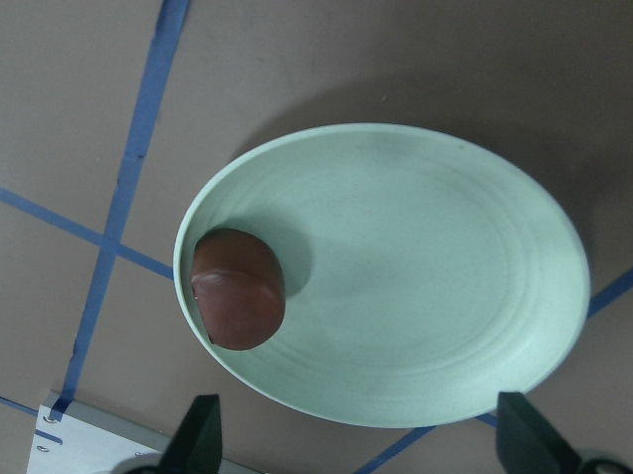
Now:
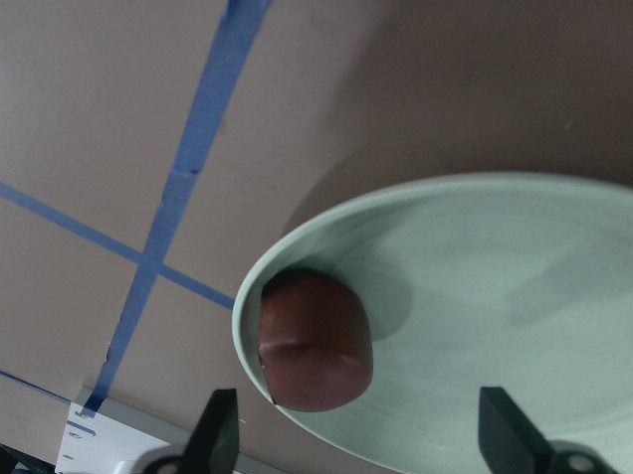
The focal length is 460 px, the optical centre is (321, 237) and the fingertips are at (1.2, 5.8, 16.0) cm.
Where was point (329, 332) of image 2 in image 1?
[247, 265]
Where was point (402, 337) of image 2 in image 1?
[313, 286]
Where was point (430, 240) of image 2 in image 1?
[315, 194]
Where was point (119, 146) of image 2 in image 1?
[83, 140]
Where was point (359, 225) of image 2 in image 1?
[262, 185]
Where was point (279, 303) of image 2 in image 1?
[207, 249]
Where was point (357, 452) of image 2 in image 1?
[292, 404]
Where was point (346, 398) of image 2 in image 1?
[269, 331]
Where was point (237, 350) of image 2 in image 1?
[183, 309]
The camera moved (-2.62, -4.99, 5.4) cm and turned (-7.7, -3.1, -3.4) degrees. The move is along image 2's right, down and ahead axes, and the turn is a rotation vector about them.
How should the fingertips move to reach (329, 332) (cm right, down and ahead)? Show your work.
Match in image 1: (247, 265)
Lens distortion: small
Without the rotation = (247, 265) rotated by (7.7, 3.1, 3.4) degrees = (273, 199)
Disparity in y = 199 - 332 = -133 px
Pixels from centre = 199 - 237 = -38 px
Depth = (focal length * move down - pixels from centre * move ahead) / disparity = (460 * (-4.99) - (-38) * 5.4) / (-133) = (-2295.4 - (-205.2)) / (-133) = -2090.2 / (-133) = 15.7 cm
Right of the camera = (x - centre x) * depth / focal length = (329 - 321) * 15.7 / 460 = 0.3 cm
Down from the camera = (y - centre y) * depth / focal length = (332 - 237) * 15.7 / 460 = 3.2 cm
Offset = (right, down, depth) - fingertips = (0.3, 3.2, 15.7) - (1.2, 5.8, 16.0) = (-0.9, -2.6, -0.3) cm
Would the fingertips close on that exact spot? no
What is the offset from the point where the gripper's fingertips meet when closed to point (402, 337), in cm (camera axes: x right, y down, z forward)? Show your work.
Match in image 1: (313, 286)
Lens distortion: small
Without the rotation = (313, 286) rotated by (7.7, 3.1, 3.4) degrees = (337, 224)
Disparity in y = 224 - 337 = -113 px
Pixels from centre = 224 - 237 = -13 px
Depth = (focal length * move down - pixels from centre * move ahead) / disparity = (460 * (-4.99) - (-13) * 5.4) / (-113) = (-2295.4 - (-70.2)) / (-113) = -2225.2 / (-113) = 19.7 cm
Right of the camera = (x - centre x) * depth / focal length = (402 - 321) * 19.7 / 460 = 3.5 cm
Down from the camera = (y - centre y) * depth / focal length = (337 - 237) * 19.7 / 460 = 4.3 cm
Offset = (right, down, depth) - fingertips = (3.5, 4.3, 19.7) - (1.2, 5.8, 16.0) = (2.3, -1.5, 3.7) cm
Would the fingertips close on that exact spot? no
